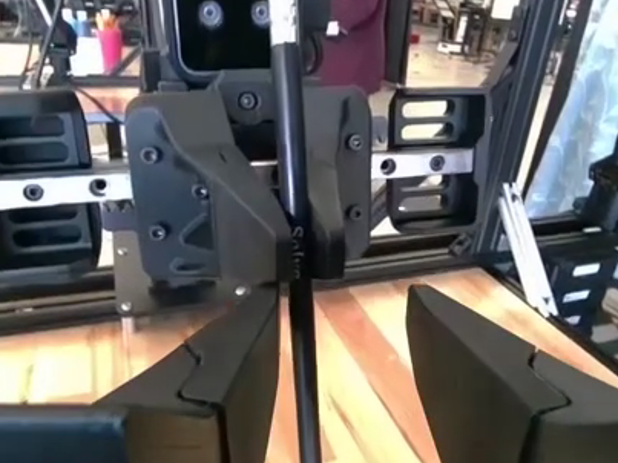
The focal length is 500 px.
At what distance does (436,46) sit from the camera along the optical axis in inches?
202.87

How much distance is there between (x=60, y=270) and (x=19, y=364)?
0.305 meters

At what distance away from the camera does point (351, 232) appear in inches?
6.81

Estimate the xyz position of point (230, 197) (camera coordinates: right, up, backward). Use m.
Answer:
(-0.019, 0.008, -0.117)

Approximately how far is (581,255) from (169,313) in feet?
1.759

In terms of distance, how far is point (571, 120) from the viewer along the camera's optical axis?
2.273 meters

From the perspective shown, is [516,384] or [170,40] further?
[170,40]

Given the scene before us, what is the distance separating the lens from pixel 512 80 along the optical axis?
51.0cm

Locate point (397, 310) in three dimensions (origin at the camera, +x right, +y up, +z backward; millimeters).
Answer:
(93, -83, -525)

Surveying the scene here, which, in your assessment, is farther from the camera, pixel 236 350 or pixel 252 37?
pixel 252 37

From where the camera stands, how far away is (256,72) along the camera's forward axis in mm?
170

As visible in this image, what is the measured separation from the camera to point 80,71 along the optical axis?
147.8 centimetres

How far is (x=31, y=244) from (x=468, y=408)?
15.4 cm

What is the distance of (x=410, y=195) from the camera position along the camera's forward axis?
199 millimetres

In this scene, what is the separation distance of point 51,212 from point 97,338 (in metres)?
0.316

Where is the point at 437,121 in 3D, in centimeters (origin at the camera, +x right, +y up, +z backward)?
(5.0, 4.3, -19.5)

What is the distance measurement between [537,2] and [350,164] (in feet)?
1.407

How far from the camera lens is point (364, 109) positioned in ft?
0.541

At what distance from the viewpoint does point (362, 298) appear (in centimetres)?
54.1

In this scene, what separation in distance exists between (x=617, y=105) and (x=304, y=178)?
234.2cm

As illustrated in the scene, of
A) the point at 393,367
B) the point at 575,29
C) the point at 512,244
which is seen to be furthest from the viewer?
the point at 575,29

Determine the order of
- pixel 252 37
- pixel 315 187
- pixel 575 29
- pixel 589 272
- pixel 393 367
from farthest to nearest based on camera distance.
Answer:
1. pixel 575 29
2. pixel 589 272
3. pixel 393 367
4. pixel 252 37
5. pixel 315 187

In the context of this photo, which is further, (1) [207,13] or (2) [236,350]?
(1) [207,13]
